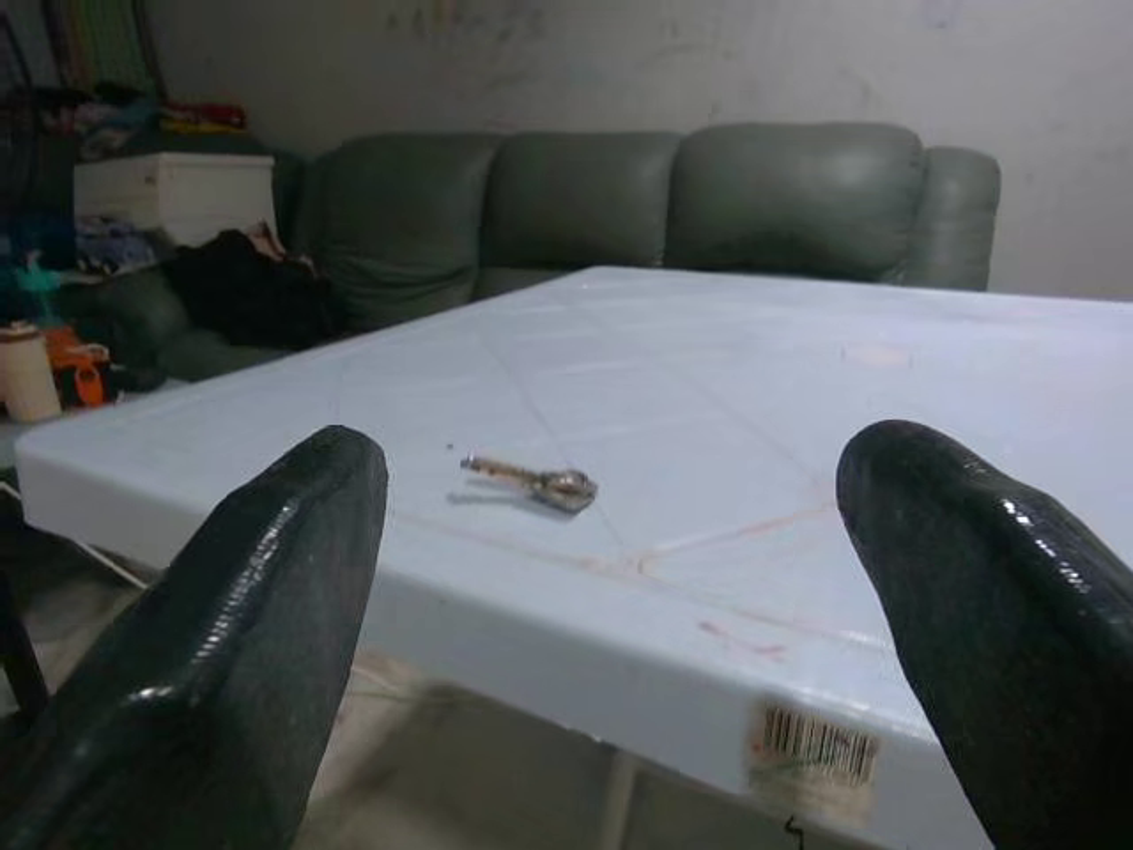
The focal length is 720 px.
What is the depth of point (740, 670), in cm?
19.4
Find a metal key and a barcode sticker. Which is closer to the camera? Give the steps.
Metal key: pixel (569, 491), depth ≈ 29.3 cm
Barcode sticker: pixel (811, 765), depth ≈ 18.2 cm
Comparison: 18.2 < 29.3
Answer: barcode sticker
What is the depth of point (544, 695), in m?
0.22
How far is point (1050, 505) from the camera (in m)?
0.07
